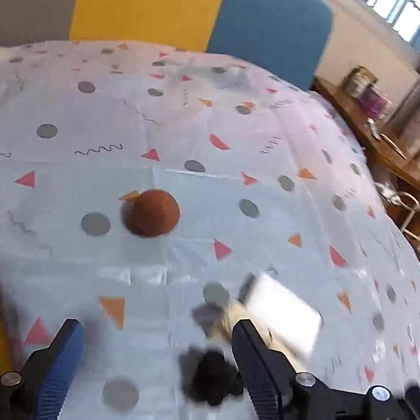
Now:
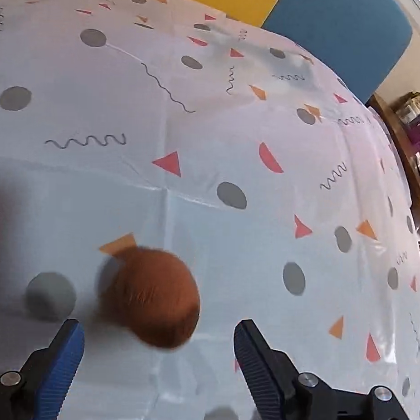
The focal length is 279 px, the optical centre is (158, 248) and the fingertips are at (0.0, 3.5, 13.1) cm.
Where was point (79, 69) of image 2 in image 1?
[83, 109]
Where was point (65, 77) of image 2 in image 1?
[75, 115]
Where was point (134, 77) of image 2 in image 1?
[118, 109]
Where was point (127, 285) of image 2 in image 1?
[139, 211]
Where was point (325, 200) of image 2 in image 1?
[266, 161]
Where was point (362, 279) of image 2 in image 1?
[309, 206]
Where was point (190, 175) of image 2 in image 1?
[165, 159]
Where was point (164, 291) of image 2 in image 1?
[161, 209]
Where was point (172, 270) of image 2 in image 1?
[165, 198]
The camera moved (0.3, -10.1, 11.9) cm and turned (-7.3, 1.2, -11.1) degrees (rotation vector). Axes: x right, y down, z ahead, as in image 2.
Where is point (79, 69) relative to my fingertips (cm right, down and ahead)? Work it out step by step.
Same point in image 1: (83, 109)
Lens distortion: too large to triangulate
Depth ≈ 22.7 cm
Right of the camera ≈ -7.8 cm
Down from the camera ≈ -17.7 cm
Offset = (right, down, depth) − fingertips = (-7.8, -17.7, 22.7) − (0.0, 3.5, 13.1) = (-7.8, -21.2, 9.6) cm
Would the fingertips close on that exact spot? no
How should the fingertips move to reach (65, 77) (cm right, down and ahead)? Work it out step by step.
Same point in image 1: (75, 115)
Lens distortion: too large to triangulate
Depth ≈ 22.0 cm
Right of the camera ≈ -8.9 cm
Down from the camera ≈ -16.3 cm
Offset = (right, down, depth) − fingertips = (-8.9, -16.3, 22.0) − (0.0, 3.5, 13.1) = (-8.9, -19.8, 8.9) cm
Would the fingertips close on that exact spot? no
